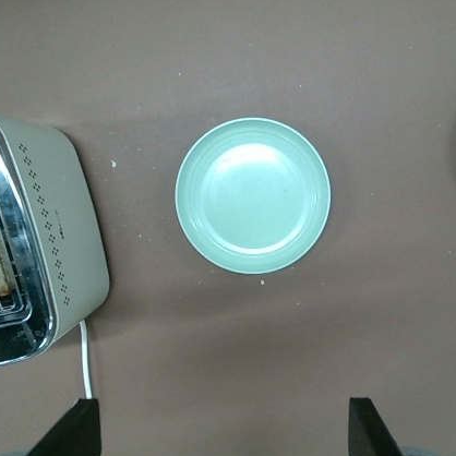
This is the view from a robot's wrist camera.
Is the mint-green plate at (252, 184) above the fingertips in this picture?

yes

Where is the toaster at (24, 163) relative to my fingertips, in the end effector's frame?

left: 21.1 cm, up: 12.2 cm, forward: 25.5 cm

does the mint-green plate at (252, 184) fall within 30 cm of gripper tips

no

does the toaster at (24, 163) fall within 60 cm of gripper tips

yes

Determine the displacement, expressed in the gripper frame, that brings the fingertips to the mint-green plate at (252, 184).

right: 1.0 cm, up: 10.9 cm, forward: 40.2 cm

